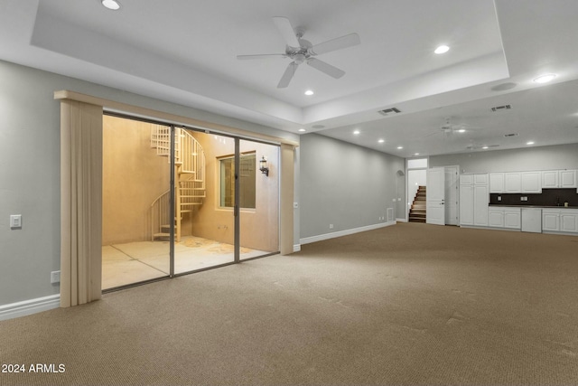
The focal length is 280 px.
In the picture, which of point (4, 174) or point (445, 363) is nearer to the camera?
point (445, 363)

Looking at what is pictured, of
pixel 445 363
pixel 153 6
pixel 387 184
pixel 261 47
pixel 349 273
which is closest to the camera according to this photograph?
pixel 445 363

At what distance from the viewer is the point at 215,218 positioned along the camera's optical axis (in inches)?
263

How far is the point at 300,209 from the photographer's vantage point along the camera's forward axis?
675 cm

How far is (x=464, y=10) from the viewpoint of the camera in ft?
8.48

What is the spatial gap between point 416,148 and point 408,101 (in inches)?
239

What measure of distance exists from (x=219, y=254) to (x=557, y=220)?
1004 cm

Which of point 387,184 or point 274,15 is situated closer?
point 274,15

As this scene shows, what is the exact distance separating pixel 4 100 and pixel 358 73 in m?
4.15

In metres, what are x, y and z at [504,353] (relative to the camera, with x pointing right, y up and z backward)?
(1.75, -1.30, -2.27)

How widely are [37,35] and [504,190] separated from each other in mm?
12023

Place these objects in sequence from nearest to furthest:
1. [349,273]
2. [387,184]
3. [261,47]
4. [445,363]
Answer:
[445,363] < [261,47] < [349,273] < [387,184]

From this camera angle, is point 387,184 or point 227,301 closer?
point 227,301

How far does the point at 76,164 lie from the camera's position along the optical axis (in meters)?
3.26

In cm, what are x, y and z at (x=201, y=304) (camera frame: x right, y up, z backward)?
(-102, -130, -327)

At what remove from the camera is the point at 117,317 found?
291 cm

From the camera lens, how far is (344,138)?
802cm

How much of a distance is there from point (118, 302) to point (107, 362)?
133 centimetres

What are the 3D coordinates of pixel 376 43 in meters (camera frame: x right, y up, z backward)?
(0.99, 1.70, -3.18)

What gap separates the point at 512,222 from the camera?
9.29 m

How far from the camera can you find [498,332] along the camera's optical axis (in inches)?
102

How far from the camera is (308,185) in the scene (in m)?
7.04

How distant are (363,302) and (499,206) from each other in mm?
8895
